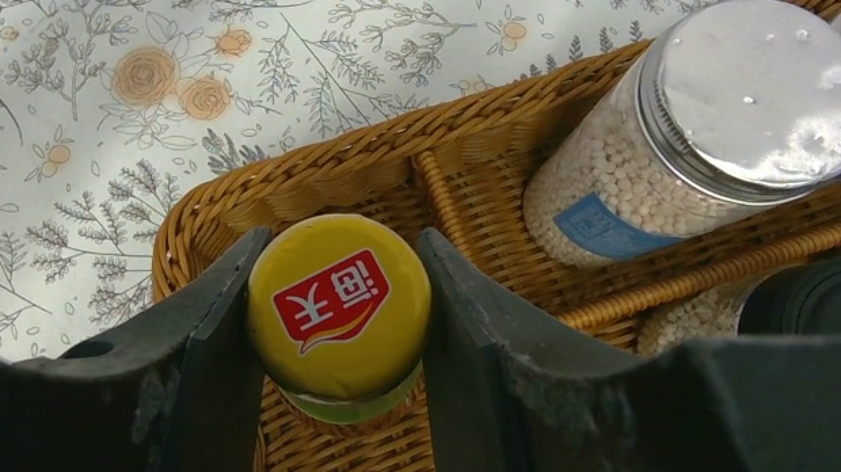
| gripper nearer the yellow-capped sauce bottle at pixel [339, 304] vs the wicker tray at pixel [309, 177] | the yellow-capped sauce bottle |
| the white shaker at pixel [764, 87] ahead of fingertips along the gripper's pointing direction | 1.4 in |
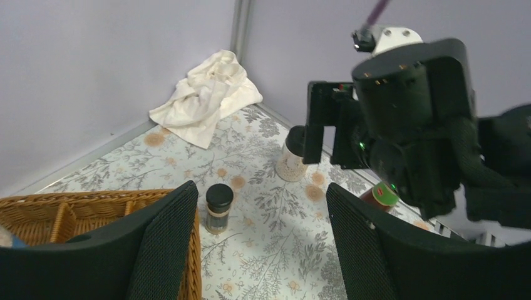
| the wicker tray at pixel [75, 202] ahead of fingertips along the gripper's pointing direction | 4.5 in |
